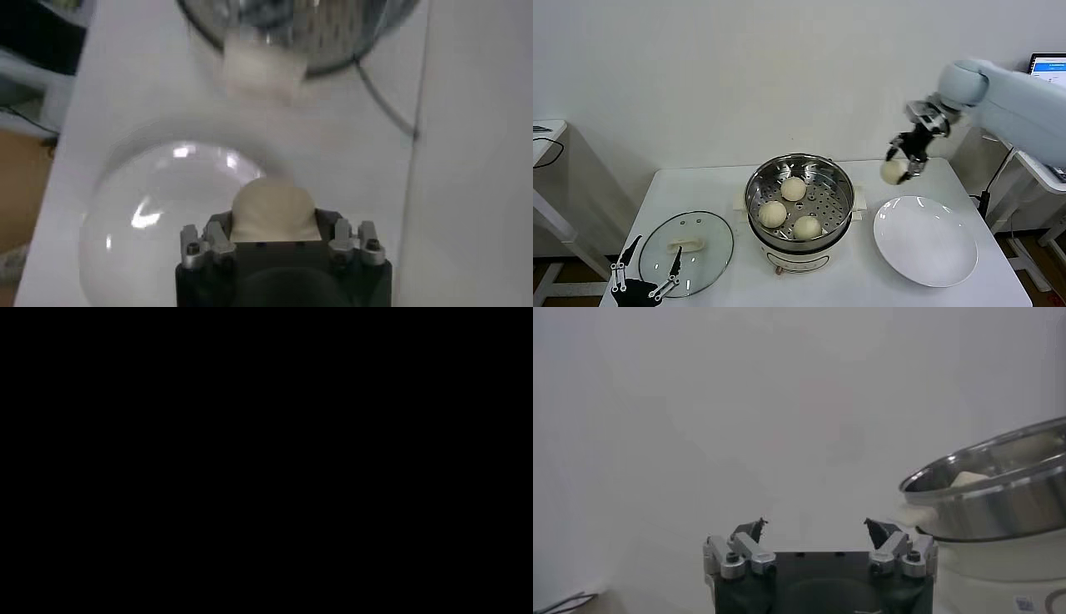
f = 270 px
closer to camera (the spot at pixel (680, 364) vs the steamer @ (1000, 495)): the steamer @ (1000, 495)
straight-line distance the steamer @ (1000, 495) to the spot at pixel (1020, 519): 3.1 cm
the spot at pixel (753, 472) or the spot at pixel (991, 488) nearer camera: the spot at pixel (991, 488)
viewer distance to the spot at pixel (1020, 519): 28.2 cm
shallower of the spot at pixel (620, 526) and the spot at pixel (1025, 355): the spot at pixel (620, 526)
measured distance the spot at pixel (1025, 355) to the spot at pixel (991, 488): 80.4 cm
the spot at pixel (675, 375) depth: 62.4 cm
